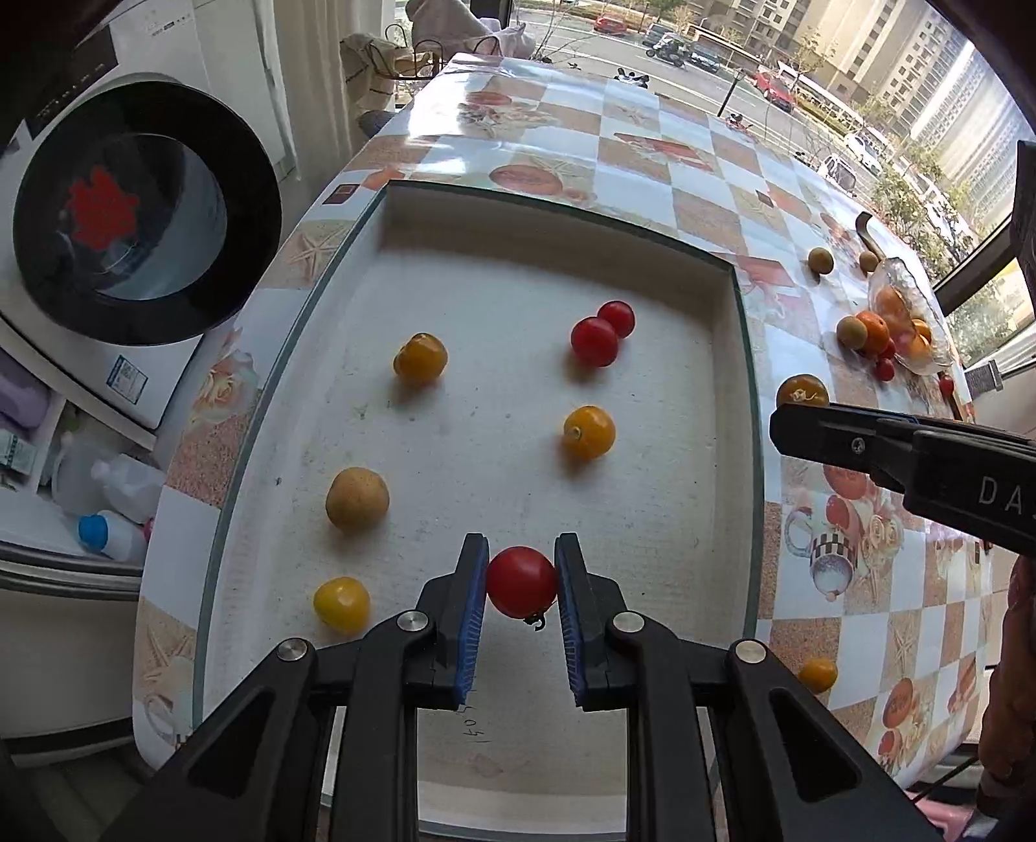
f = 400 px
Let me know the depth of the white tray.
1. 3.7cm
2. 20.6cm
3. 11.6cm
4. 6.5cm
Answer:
2.
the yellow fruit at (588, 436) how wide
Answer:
2.2cm
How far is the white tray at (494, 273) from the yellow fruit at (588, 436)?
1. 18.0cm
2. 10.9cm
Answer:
2.
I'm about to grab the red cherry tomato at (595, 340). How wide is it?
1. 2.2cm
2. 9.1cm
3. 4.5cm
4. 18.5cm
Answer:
1.
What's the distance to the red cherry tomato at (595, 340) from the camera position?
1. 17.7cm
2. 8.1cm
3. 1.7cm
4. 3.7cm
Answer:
1.
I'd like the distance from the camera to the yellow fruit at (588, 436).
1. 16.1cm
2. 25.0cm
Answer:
1.
